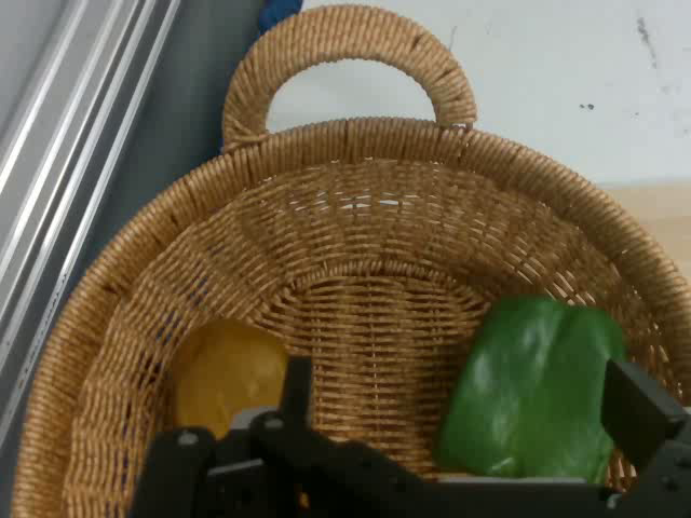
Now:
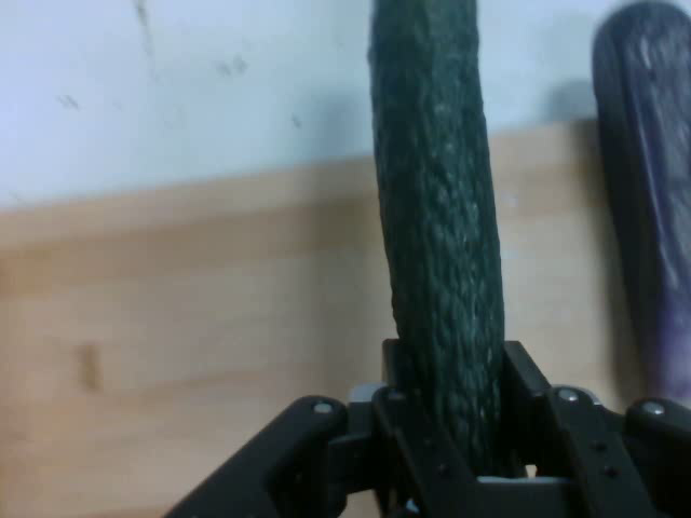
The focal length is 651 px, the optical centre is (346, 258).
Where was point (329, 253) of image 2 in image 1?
out of view
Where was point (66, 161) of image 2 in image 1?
[592, 150]
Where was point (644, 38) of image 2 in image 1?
out of view
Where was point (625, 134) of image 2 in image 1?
out of view
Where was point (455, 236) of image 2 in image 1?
out of view
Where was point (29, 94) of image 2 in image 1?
[548, 92]
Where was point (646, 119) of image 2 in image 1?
out of view
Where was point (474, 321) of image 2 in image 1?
out of view
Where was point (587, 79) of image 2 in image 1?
out of view
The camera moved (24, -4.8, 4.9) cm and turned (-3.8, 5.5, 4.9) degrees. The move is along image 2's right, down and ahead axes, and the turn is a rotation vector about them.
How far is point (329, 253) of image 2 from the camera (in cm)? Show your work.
Match in image 1: out of view, so can't triangulate
Depth ≈ 29.2 cm
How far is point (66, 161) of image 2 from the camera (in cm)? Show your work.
Match in image 1: (592, 150)
Lens distortion: small
With the camera's turn undone = (592, 150) rotated by (3.8, -5.5, -4.9) degrees = (514, 91)
Shift in x = 514 - 66 = 448 px
Pixels from centre = 514 - 346 = 168 px
Depth = (focal length × move right - pixels from centre × move ahead) / shift = (651 × 24 - 168 × 4.9) / 448 = (15624 - 823.2) / 448 = 14800.8 / 448 = 33.0 cm
